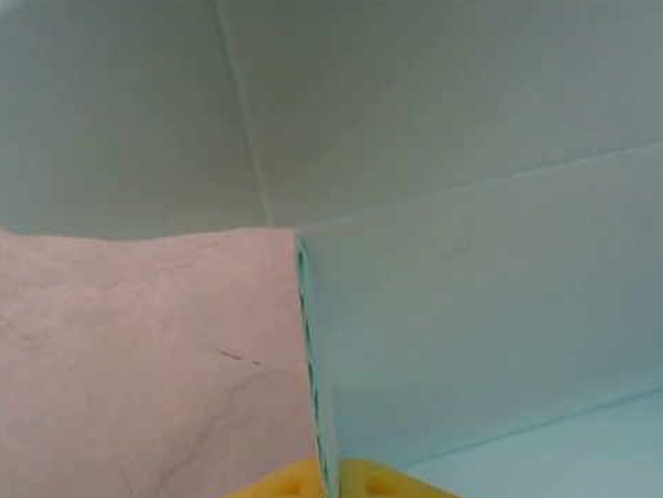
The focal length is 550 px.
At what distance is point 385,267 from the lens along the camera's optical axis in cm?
9.4

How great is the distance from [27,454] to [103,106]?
0.197 meters

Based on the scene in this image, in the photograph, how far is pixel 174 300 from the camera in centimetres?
24.3

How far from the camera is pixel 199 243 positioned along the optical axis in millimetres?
260

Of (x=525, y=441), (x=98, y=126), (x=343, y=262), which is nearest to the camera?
(x=98, y=126)

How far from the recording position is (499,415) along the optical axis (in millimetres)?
174

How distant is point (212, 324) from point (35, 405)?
7.8 cm

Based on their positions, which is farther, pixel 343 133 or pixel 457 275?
pixel 457 275

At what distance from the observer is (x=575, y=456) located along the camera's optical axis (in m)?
0.191

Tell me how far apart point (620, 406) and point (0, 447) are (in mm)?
239

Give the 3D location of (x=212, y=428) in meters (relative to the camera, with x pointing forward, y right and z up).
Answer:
(0.209, -0.046, -0.070)

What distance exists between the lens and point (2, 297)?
248mm

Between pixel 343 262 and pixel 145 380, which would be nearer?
pixel 343 262

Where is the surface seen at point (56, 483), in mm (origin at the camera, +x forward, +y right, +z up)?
(200, -104, -88)

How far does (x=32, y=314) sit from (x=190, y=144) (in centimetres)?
21.5

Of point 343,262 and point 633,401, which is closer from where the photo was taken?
point 343,262

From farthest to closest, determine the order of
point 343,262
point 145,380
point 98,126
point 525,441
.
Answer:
point 145,380 → point 525,441 → point 343,262 → point 98,126

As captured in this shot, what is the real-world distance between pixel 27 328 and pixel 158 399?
0.072m

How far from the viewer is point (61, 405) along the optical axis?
21.7cm

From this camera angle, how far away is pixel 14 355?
23.1cm

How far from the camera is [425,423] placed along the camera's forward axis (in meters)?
0.162

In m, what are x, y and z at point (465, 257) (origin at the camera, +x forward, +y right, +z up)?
(0.099, 0.024, -0.002)
